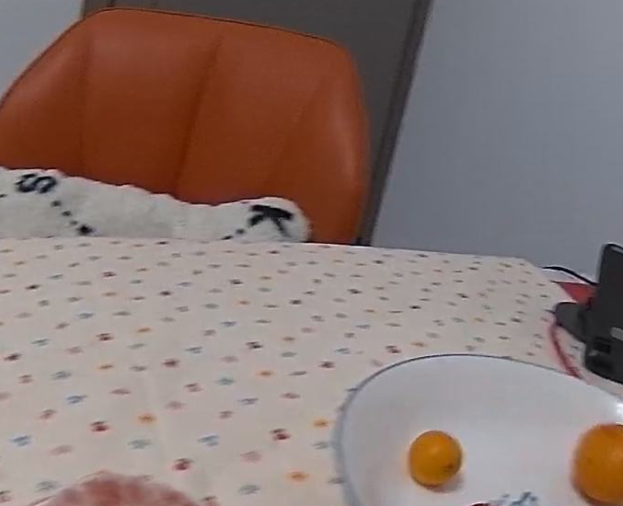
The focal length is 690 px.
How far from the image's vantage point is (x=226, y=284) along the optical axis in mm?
470

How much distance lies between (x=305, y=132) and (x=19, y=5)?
1.057 m

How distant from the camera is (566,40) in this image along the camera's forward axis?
1.277 metres

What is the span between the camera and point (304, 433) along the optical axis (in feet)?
1.066

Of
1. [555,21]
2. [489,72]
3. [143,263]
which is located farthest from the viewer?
[489,72]

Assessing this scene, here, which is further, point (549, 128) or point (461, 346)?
point (549, 128)

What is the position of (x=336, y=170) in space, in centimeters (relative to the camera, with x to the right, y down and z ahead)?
(2.6, -9.1, 74.8)

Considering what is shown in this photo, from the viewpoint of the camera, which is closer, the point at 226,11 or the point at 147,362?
the point at 147,362

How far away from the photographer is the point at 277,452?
0.308 m

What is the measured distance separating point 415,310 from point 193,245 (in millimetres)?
176

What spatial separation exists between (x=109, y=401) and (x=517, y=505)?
20.2 centimetres

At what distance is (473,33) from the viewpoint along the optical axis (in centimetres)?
158.2

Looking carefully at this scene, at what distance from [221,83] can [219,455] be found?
0.615 metres

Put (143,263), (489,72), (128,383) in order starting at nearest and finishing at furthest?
(128,383), (143,263), (489,72)

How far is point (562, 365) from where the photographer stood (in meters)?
0.453

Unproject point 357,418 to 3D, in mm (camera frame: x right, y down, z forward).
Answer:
(20, 70, 286)

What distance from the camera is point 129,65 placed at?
2.673ft

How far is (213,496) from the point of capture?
272 mm

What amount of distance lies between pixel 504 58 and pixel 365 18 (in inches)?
17.01

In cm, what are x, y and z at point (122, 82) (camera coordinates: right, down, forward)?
(-23.2, -21.7, 81.4)

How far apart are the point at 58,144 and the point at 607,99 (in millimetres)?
936

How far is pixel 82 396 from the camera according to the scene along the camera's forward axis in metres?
0.320

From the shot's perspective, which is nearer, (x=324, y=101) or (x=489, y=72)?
(x=324, y=101)
